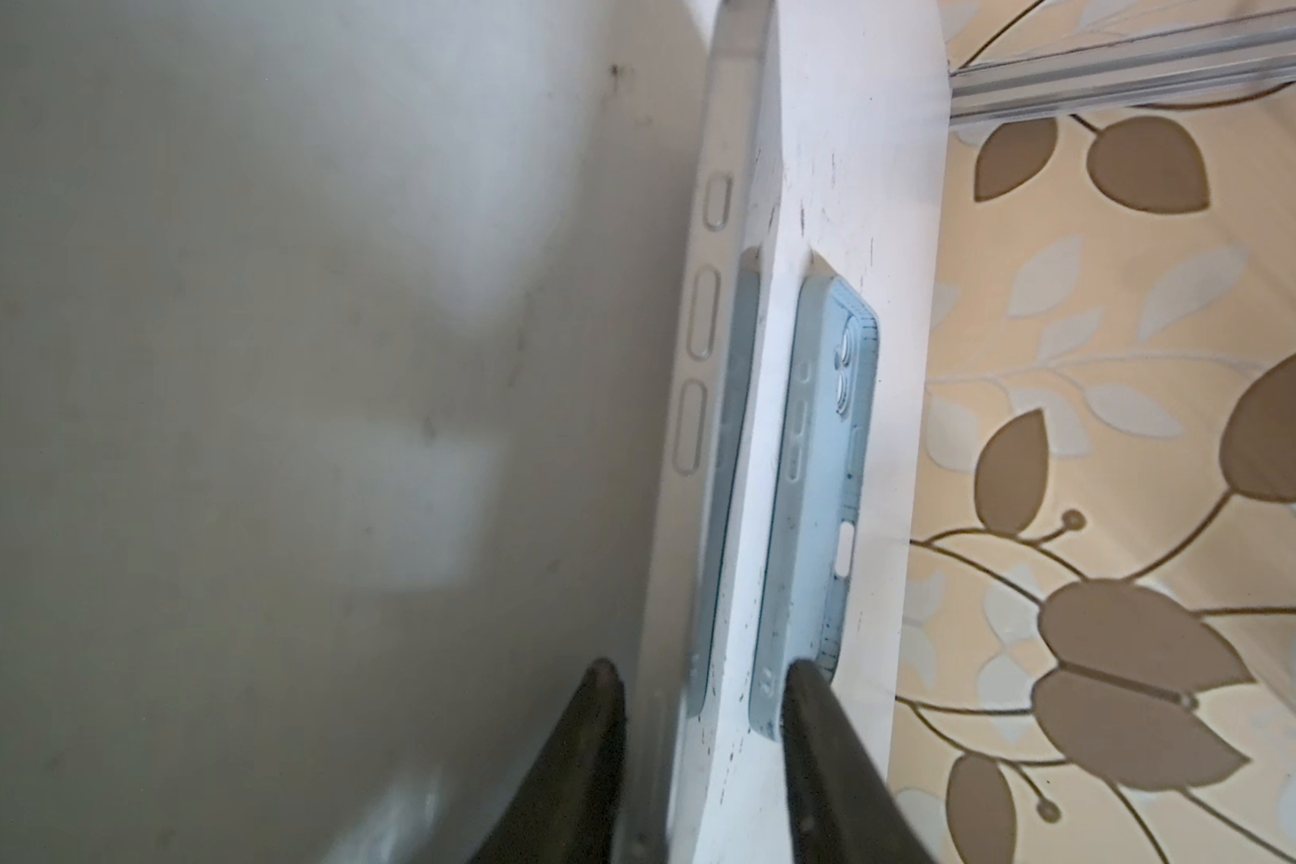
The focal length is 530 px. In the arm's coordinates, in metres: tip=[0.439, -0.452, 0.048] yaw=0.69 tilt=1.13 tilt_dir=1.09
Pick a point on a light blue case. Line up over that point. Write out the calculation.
Light blue case: at (831, 382)
Going straight down, the gripper lands at: (600, 661)
Offset right in the image ≈ 0.127 m
Offset up in the image ≈ 0.042 m
Image right, in the arm's axes = (cos(yaw), sin(yaw)) = (cos(0.69), sin(0.69)) = (0.771, 0.637)
Image up, in the arm's axes = (-sin(yaw), cos(yaw)) = (-0.637, 0.771)
Move = offset right × image right + offset up × image up = 0.127 × (0.771, 0.637) + 0.042 × (-0.637, 0.771) = (0.071, 0.113) m
New position = tip + move = (0.439, -0.452) + (0.071, 0.113) = (0.510, -0.339) m
Length of the move = √(0.071² + 0.113²) = 0.133 m
Lined up before moving (within 0.02 m)? 0.133 ≥ 0.02, so no
